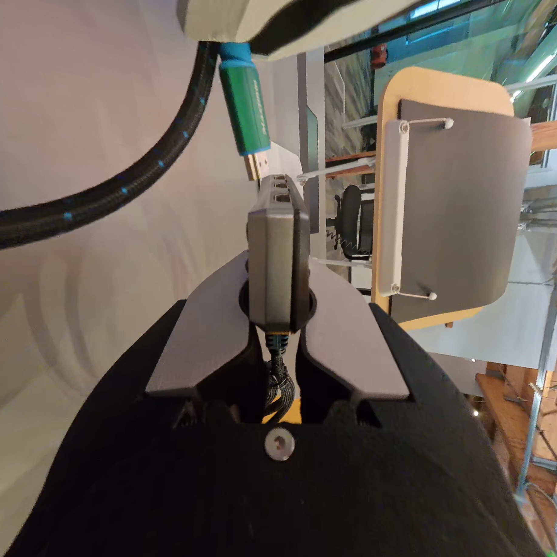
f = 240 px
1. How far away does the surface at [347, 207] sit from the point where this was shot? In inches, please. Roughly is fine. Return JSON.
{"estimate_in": 69}
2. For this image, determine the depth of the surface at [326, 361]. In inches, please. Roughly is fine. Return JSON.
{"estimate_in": 3}
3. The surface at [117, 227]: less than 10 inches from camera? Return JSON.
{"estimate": true}
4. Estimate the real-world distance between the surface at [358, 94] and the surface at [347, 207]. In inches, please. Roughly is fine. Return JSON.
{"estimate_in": 174}
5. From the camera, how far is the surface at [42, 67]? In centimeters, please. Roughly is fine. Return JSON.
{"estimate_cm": 13}
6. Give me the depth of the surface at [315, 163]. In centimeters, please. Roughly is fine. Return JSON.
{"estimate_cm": 55}
